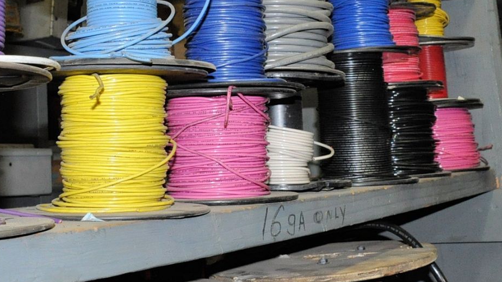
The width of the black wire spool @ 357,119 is 10.2 centimetres.
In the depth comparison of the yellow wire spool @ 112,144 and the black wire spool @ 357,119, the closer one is the yellow wire spool.
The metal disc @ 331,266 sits 97.0 centimetres from the camera.
